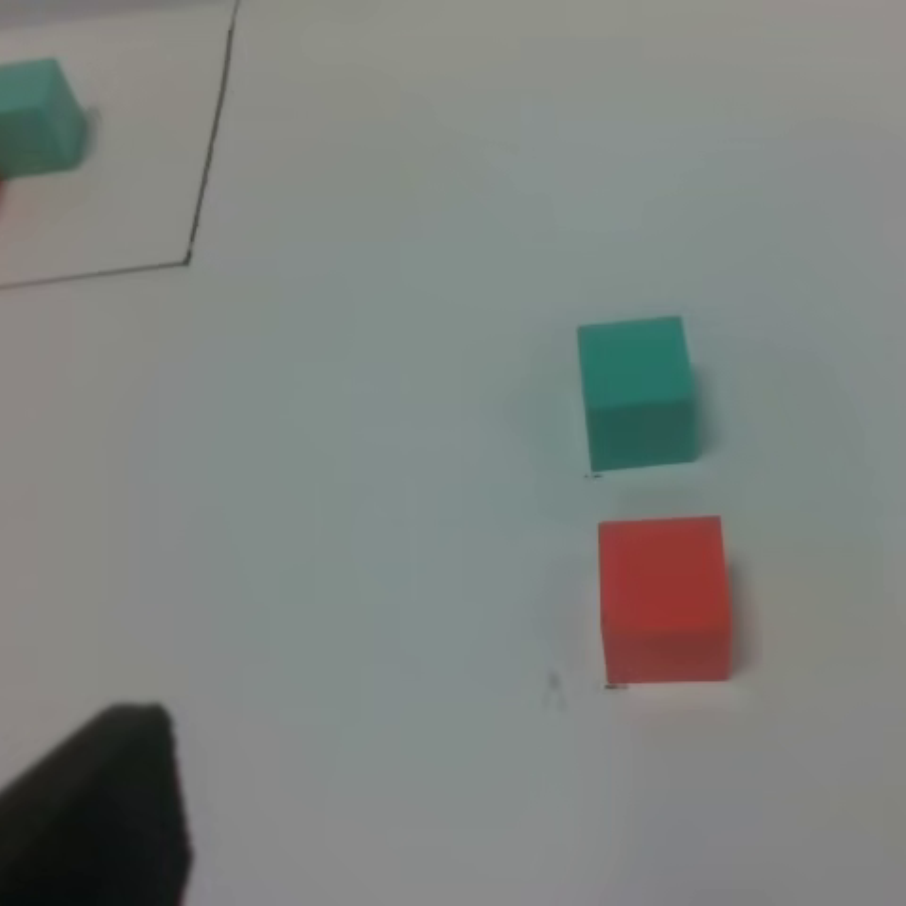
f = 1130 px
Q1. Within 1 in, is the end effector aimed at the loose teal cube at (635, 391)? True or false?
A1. false

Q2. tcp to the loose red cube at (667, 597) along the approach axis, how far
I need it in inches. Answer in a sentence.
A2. In the pointing direction, the distance still to close between the jaws and the loose red cube at (667, 597) is 7.9 in.

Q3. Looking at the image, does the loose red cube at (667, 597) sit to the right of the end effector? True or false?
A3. true

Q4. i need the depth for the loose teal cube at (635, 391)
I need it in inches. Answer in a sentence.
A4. The z-distance from the camera to the loose teal cube at (635, 391) is 15.5 in.

